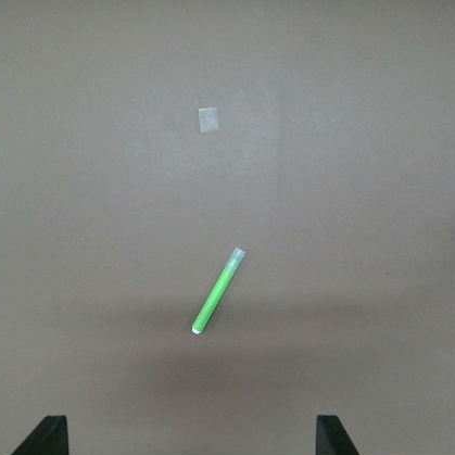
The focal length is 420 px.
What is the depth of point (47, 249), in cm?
58.4
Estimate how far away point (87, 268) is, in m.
0.59
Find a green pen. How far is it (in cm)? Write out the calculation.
Location: (216, 291)
Endpoints: (194, 333), (241, 249)
Span in the image = sqrt((241 - 194)^2 + (333 - 249)^2) = 96 px
Physical span ≈ 13.5 cm
Depth = focal length * physical span / span in the image = 420 * 13.5 / 96 = 59.1 cm
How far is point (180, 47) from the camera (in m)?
0.54
